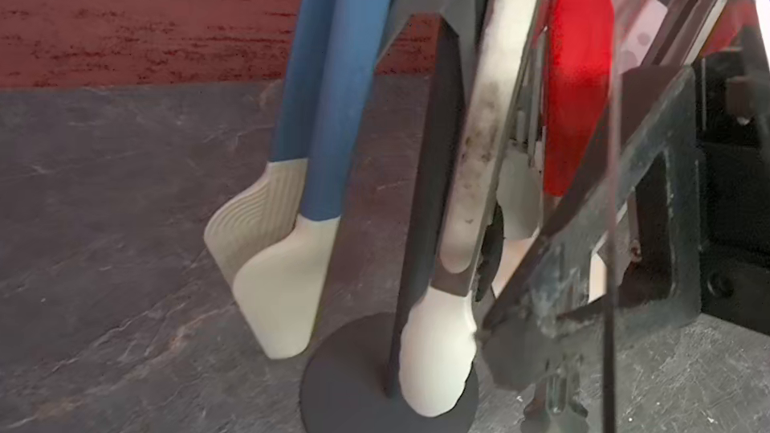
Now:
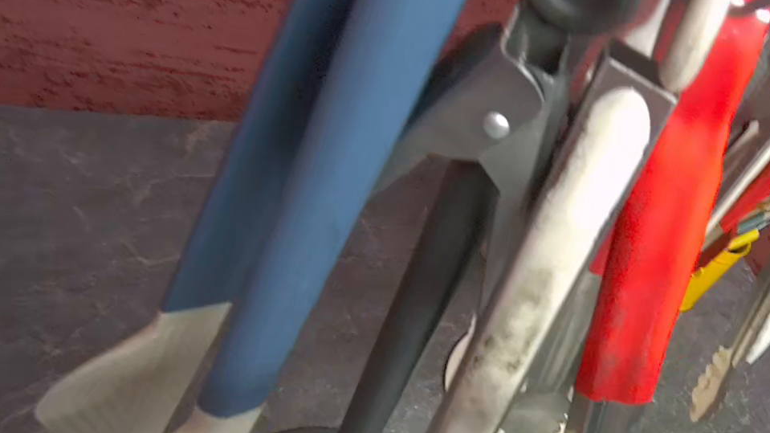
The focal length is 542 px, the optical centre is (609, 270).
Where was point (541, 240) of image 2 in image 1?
[486, 62]
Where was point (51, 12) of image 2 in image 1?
[144, 1]
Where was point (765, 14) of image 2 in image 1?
out of view
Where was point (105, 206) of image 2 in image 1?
[208, 156]
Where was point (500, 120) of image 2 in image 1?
out of view
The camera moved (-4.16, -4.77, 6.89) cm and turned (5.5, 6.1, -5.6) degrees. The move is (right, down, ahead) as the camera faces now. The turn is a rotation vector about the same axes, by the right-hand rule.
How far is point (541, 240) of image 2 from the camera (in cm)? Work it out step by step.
Match in image 1: (486, 62)
Lens distortion: small, but non-square pixels can throw off triangulation
Depth ≈ 11.9 cm
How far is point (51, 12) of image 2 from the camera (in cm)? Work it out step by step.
Match in image 1: (144, 1)
Lens distortion: small, but non-square pixels can throw off triangulation
Depth ≈ 40.0 cm
